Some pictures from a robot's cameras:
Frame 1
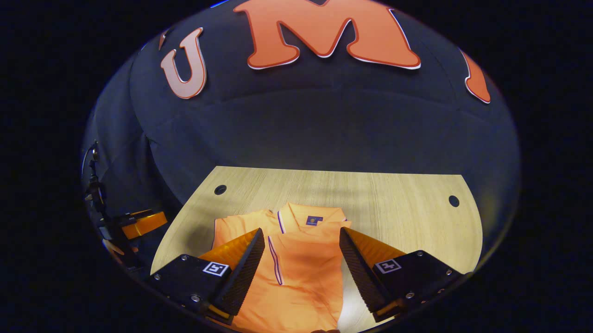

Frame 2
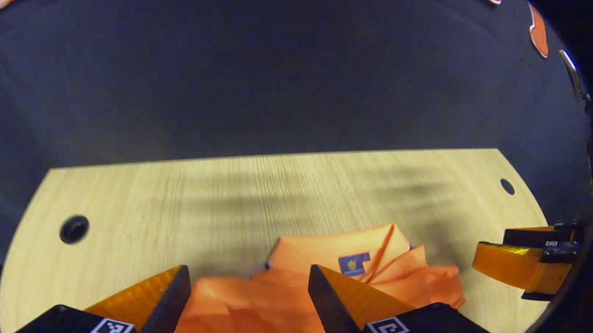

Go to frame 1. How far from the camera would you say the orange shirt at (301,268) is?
About 252 mm

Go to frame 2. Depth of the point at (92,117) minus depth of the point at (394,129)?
About -158 mm

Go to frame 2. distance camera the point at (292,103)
About 328 mm

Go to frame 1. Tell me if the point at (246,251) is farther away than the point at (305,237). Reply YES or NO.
NO

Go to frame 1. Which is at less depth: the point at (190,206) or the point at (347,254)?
The point at (347,254)

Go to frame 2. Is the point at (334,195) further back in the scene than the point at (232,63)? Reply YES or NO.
YES

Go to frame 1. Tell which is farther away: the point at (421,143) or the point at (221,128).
The point at (221,128)

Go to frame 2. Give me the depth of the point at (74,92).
About 208 mm

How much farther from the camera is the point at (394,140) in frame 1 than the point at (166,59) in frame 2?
95 mm

